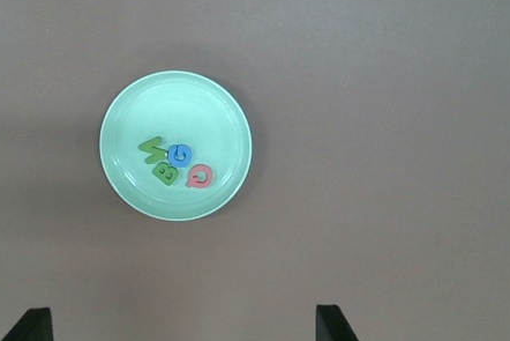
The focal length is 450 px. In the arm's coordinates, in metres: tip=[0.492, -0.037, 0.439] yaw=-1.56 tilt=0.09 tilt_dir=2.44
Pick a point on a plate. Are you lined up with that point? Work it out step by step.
Plate: pixel (177, 138)
Going straight down, the gripper lands at: (221, 135)
Gap right in the image ≈ -0.059 m
Gap up in the image ≈ -0.004 m
Image right, in the arm's axes = (cos(yaw), sin(yaw)) = (cos(-1.56), sin(-1.56)) = (0.011, -1.000)
Image up, in the arm's axes = (-sin(yaw), cos(yaw)) = (1.000, 0.011)
Move = gap right × image right + gap up × image up = -0.059 × (0.011, -1.000) + (-0.004) × (1.000, 0.011) = (-0.005, 0.059) m
New position = tip + move = (0.492, -0.037) + (-0.005, 0.059) = (0.487, 0.022) m
Distance to move = √((-0.005)² + 0.059²) = 0.059 m
Lined up (within 0.02 m)? 0.059 ≥ 0.02, so no
